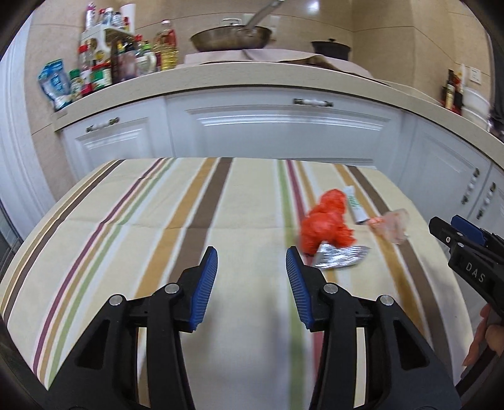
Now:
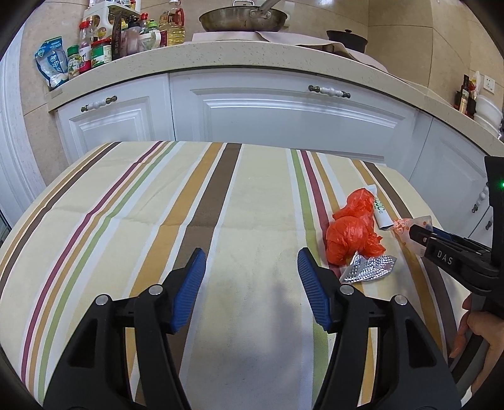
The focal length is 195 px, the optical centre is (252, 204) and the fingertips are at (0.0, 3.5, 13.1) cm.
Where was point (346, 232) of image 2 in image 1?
[314, 225]
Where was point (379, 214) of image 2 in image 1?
[355, 211]
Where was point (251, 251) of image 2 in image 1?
[238, 247]
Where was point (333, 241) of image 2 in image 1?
[305, 234]
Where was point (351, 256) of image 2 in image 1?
[319, 245]
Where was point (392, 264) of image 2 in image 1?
[365, 253]
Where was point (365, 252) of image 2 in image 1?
[335, 242]
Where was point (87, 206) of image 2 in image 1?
[99, 216]
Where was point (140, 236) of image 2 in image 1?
[147, 239]
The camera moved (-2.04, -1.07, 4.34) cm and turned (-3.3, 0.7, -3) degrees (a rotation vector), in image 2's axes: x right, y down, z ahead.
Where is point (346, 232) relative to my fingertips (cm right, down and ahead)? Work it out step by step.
Same point in image 1: (314, 225)
Lens distortion: too large to triangulate
Estimated depth: about 15.3 cm
Right of the camera: about 8.1 cm
Down from the camera: about 2.4 cm
Offset = (right, down, depth) - fingertips = (8.1, 2.4, 15.3) - (0.0, 3.5, 13.1) = (8.1, -1.1, 2.2) cm
Between the fingers? no
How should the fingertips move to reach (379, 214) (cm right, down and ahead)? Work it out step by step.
Same point in image 1: (355, 211)
Lens distortion: too large to triangulate
Estimated depth: about 22.0 cm
Right of the camera: about 16.9 cm
Down from the camera: about 1.4 cm
Offset = (right, down, depth) - fingertips = (16.9, 1.4, 22.0) - (0.0, 3.5, 13.1) = (16.9, -2.1, 8.9) cm
Between the fingers? no
